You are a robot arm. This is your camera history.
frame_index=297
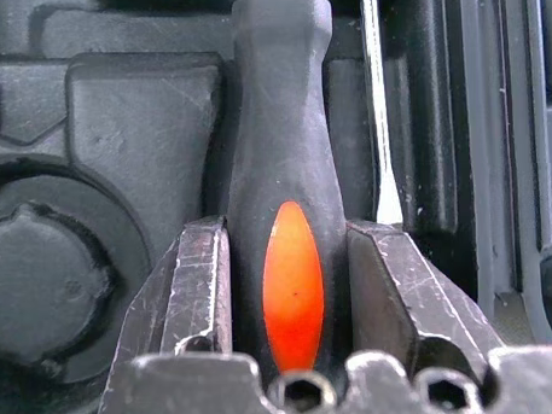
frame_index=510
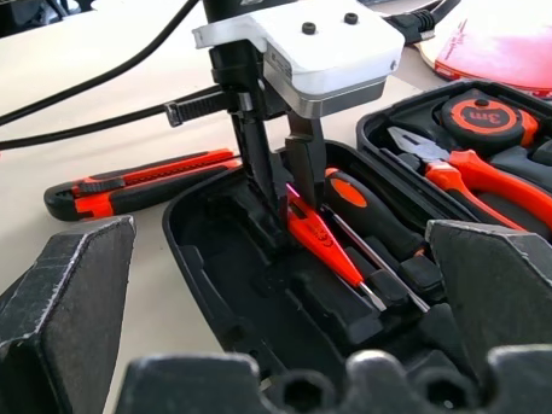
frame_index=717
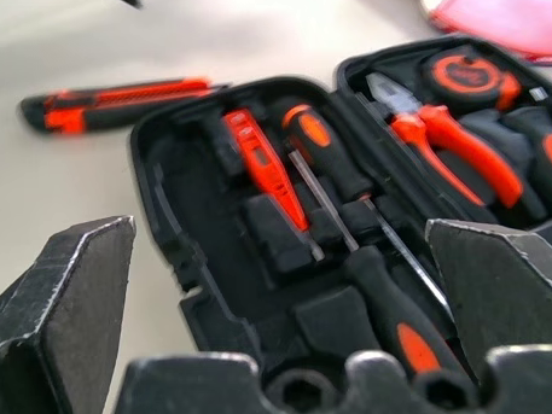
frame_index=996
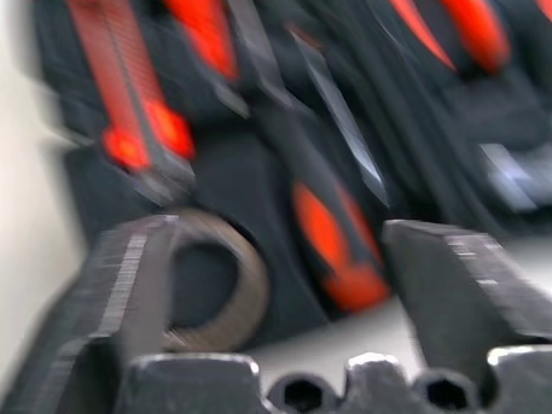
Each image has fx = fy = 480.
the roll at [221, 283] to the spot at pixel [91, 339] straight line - 0.11m
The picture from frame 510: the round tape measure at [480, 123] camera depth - 0.33m
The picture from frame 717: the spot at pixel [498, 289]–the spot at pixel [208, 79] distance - 0.32m
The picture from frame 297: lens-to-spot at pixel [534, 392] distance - 0.05m
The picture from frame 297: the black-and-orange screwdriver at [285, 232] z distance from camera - 0.08m
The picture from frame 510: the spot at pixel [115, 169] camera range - 0.35m
